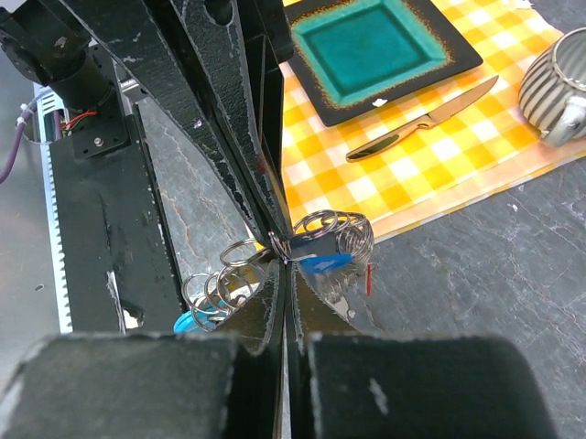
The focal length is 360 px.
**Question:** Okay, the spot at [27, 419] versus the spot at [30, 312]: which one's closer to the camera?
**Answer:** The spot at [27, 419] sits closer.

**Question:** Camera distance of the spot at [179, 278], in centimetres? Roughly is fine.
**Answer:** 38 centimeters or so.

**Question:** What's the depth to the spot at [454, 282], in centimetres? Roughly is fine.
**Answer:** It's about 34 centimeters away.

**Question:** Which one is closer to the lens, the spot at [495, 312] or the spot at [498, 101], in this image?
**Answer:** Should be the spot at [495, 312].

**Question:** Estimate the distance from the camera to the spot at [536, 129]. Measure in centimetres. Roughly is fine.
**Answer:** 39 centimeters from the camera.

